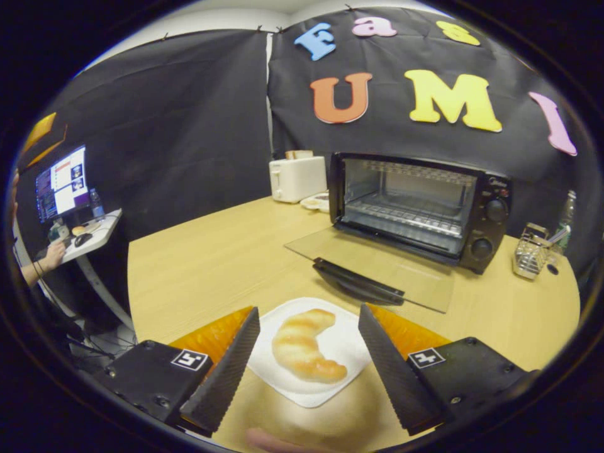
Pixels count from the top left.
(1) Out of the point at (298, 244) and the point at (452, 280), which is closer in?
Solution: The point at (452, 280).
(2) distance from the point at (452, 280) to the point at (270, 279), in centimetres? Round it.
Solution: About 30 cm.
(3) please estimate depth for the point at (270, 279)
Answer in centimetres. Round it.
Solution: About 30 cm.
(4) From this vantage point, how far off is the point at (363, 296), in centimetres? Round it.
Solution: About 22 cm.
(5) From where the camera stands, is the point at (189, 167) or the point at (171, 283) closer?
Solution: The point at (171, 283).
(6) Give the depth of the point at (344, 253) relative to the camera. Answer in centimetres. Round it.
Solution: About 36 cm.
